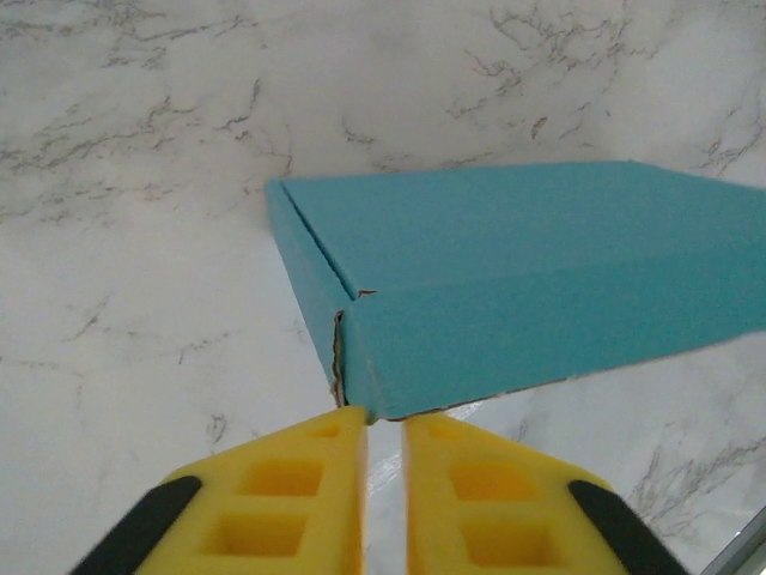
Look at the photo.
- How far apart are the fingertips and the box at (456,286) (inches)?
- Around 1.4 inches to the box at (456,286).
